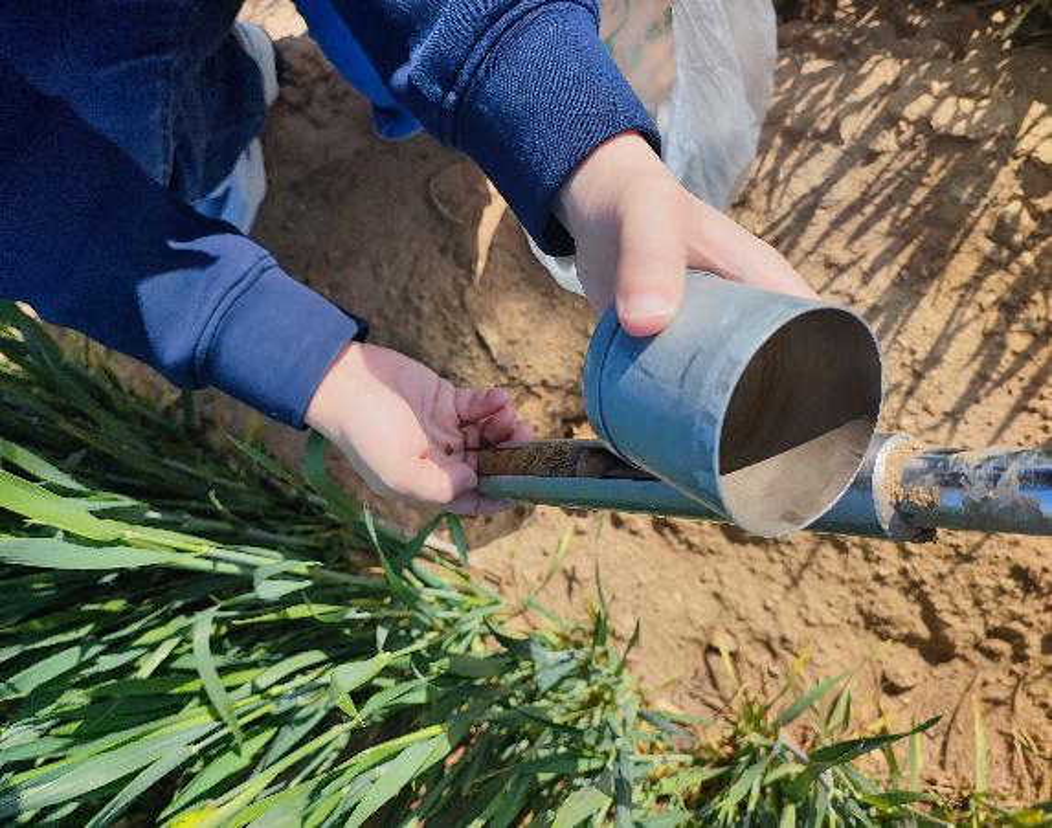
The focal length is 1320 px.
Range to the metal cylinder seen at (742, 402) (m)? 0.486m
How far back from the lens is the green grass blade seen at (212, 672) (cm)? 59.9cm
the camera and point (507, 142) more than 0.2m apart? yes
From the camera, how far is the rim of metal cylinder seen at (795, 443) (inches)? 19.1in
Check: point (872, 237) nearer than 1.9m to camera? yes
